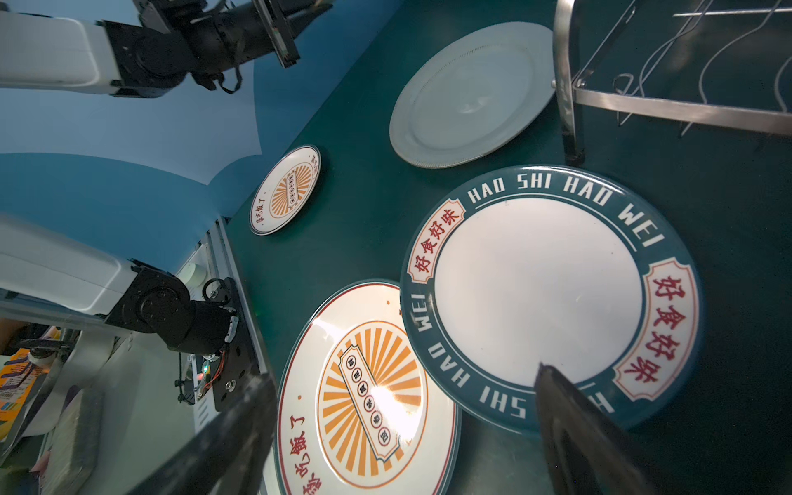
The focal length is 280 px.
- Were the photo reflected across its horizontal midline, where would the lettered plate near (x=548, y=272) end up, right or left?
- right
- To reach the dish rack near (x=628, y=100) from the image centre, should the gripper move towards or away from the image's right edge?
- towards
